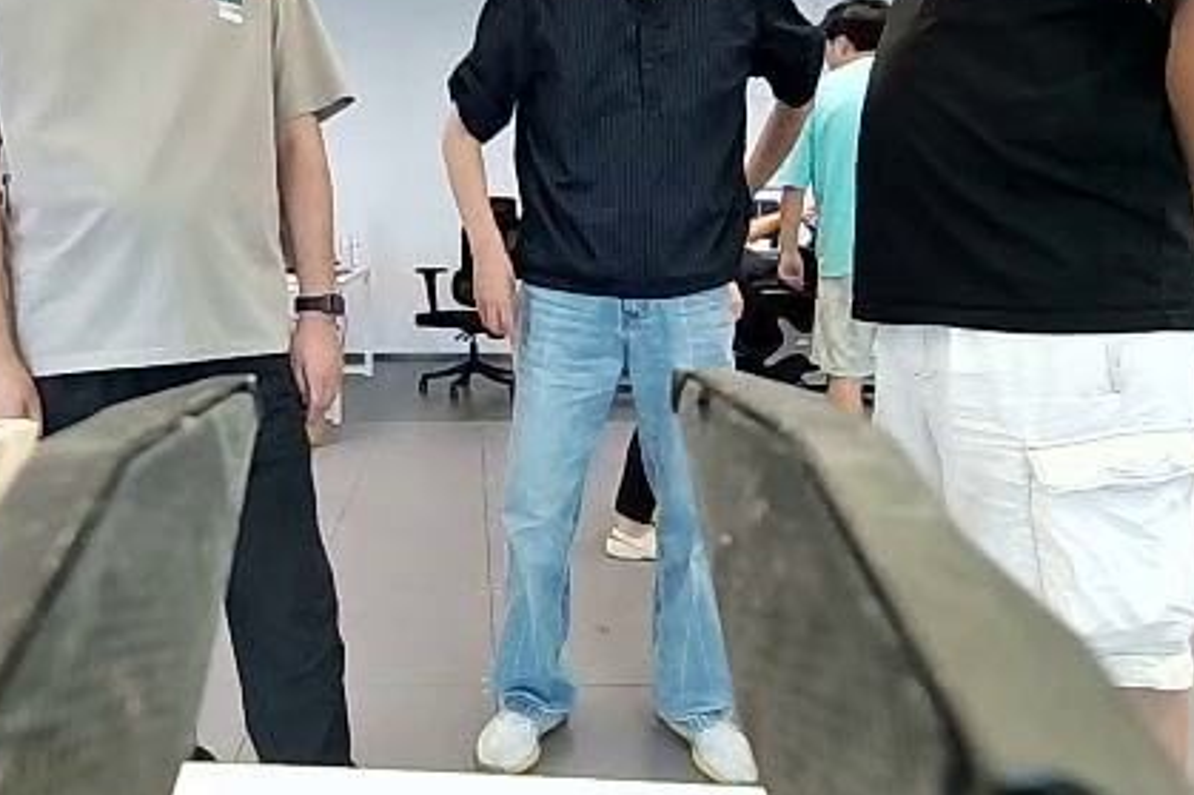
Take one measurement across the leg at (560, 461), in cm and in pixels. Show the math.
Real span ~ 76.8 cm
Opposite edges: (536, 724), (576, 293)
Span in pixels = sqrt((576 - 536)**2 + (724 - 293)**2) = 433 px
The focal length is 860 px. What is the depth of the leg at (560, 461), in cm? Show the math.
Distance from the camera = focal length * real span / span in pixels = 860 * 76.8 / 433 = 152.5 cm
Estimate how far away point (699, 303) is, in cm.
139.5
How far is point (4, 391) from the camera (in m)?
0.97
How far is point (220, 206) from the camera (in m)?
1.02
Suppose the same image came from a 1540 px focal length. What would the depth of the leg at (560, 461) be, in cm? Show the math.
Distance from the camera = focal length * real span / span in pixels = 1540 * 76.8 / 433 = 273.1 cm
